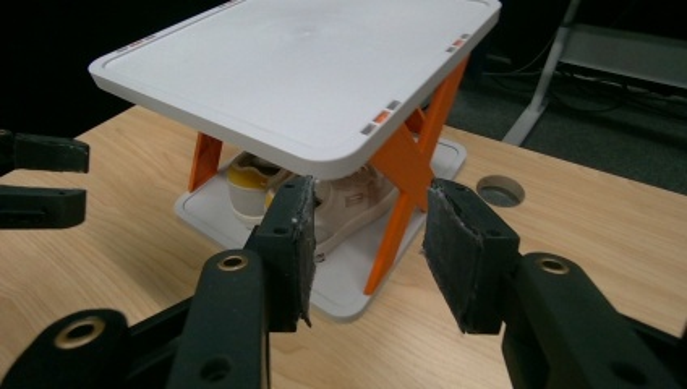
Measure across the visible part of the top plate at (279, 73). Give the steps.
Actual span ≈ 23.6 cm
Opposite edges: (102, 89), (433, 89)
Span in the image = 433 - 102 = 331 px
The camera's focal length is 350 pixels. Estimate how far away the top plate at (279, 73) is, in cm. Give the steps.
Distance = focal length * actual span / span in the image = 350 * 23.6 / 331 = 25.0 cm
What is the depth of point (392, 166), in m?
0.231
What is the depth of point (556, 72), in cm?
174.5
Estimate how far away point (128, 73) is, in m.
0.259
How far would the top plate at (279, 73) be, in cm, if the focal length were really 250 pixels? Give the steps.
Distance = focal length * actual span / span in the image = 250 * 23.6 / 331 = 17.8 cm
